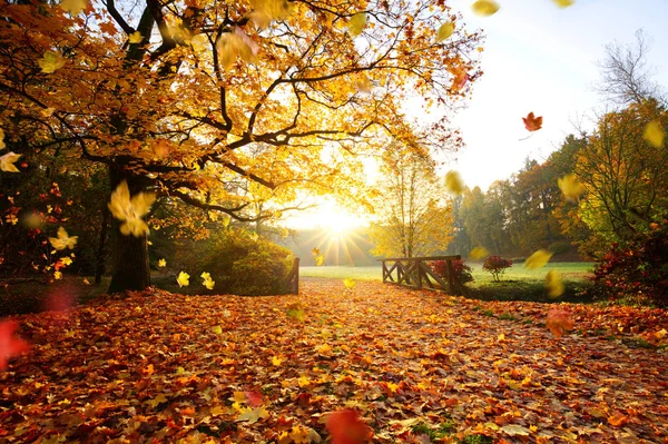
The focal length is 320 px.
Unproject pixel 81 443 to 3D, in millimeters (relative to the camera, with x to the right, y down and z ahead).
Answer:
(-1867, 1640, 2342)

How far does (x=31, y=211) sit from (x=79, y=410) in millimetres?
10135

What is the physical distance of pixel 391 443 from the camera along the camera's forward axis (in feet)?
7.73

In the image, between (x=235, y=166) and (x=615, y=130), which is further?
(x=615, y=130)

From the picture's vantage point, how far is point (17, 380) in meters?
3.59

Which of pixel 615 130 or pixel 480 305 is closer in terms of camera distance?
pixel 480 305

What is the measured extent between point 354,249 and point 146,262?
50.6 metres

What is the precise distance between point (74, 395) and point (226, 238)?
1083 centimetres

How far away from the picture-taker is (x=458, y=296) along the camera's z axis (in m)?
10.6

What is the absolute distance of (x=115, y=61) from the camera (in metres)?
4.32

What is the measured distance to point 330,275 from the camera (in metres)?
26.1

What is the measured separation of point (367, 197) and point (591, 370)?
6.37 metres

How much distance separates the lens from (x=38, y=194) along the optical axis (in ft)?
33.6

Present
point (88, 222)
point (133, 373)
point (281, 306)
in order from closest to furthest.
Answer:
1. point (133, 373)
2. point (281, 306)
3. point (88, 222)

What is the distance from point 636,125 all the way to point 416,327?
12162 mm

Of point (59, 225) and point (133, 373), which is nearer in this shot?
point (133, 373)

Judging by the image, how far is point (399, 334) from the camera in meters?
5.69

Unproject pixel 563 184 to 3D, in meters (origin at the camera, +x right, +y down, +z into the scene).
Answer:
(10.29, -1.69, 14.16)

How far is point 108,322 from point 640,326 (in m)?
9.49

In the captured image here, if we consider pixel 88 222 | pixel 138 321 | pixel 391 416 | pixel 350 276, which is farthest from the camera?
pixel 350 276

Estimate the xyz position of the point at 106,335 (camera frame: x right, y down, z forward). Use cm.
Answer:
(-362, 181, 504)

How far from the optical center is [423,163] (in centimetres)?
1573

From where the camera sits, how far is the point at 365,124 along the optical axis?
8375mm
